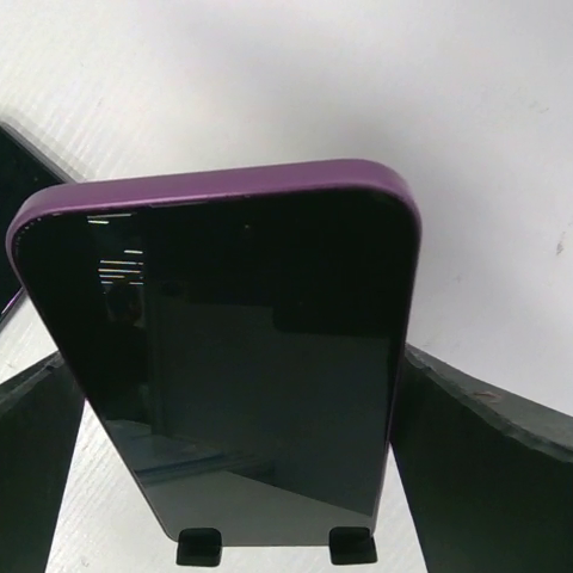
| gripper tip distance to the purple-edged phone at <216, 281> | 2 inches |
